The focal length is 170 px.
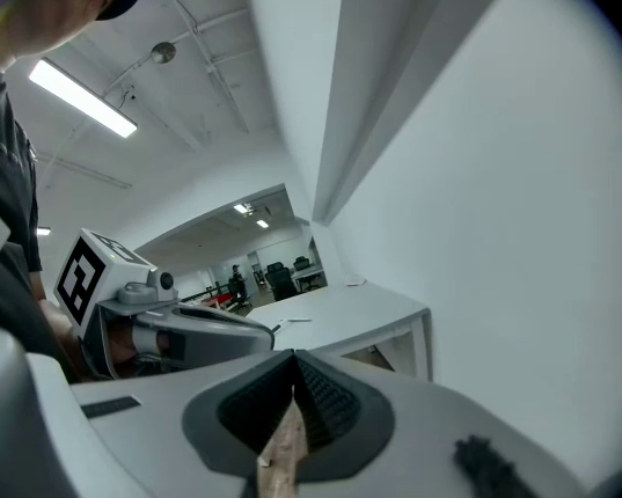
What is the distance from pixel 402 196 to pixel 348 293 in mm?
717

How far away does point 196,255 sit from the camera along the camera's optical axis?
479.3 centimetres

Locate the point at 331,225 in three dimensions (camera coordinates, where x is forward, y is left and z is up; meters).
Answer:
(1.902, -0.229, 0.261)

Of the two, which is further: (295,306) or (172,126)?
(172,126)

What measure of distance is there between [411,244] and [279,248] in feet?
16.46

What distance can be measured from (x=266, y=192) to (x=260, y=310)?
179.1cm

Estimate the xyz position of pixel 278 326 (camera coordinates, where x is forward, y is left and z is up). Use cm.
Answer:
(81.6, 16.1, -38.9)

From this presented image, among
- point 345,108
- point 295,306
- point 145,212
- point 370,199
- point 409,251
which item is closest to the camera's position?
point 345,108

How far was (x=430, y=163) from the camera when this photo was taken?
0.39 m

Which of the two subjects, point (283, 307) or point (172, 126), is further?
point (172, 126)

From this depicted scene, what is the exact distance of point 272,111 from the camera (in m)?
2.13

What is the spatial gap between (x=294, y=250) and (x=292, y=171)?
3.30 metres

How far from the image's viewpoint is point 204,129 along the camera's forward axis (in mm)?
2121

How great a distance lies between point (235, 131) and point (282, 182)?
1249 millimetres

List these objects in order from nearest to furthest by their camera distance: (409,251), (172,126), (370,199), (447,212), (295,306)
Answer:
(447,212), (409,251), (370,199), (295,306), (172,126)

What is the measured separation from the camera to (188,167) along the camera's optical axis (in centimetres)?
233.9

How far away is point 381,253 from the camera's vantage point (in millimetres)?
882

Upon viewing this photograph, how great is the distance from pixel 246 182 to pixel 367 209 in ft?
6.77

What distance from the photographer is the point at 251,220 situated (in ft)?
16.02

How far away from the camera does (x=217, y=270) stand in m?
4.96

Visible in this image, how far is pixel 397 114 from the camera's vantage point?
1.372 ft

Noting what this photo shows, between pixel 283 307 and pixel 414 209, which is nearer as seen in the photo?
pixel 414 209

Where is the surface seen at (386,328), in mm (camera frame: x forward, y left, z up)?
(553, -268, -273)
